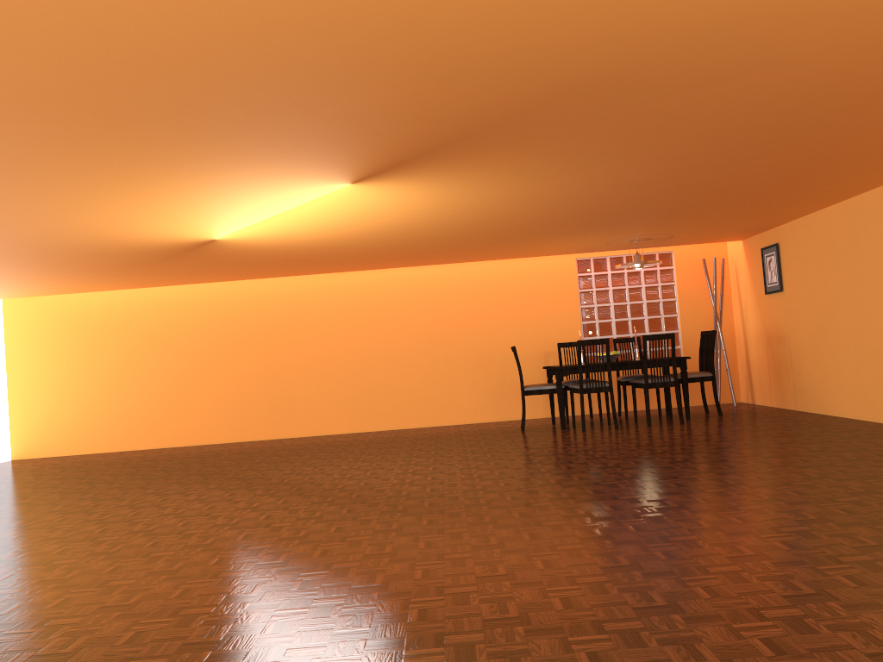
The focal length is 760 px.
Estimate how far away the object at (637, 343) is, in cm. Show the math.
Opposite edges: (635, 327), (638, 360)
Real span ≈ 31.5 cm
Span in the image = √((638 − 635)² + (360 − 327)²) = 33 px
Depth = focal length × real span / span in the image = 760 × 31.5 / 33 = 725.5 cm
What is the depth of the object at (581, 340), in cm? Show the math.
Opposite edges: (580, 329), (581, 363)
Real span ≈ 32.5 cm
Span in the image = √((581 − 580)² + (363 − 329)²) = 34 px
Depth = focal length × real span / span in the image = 760 × 32.5 / 34 = 726.5 cm
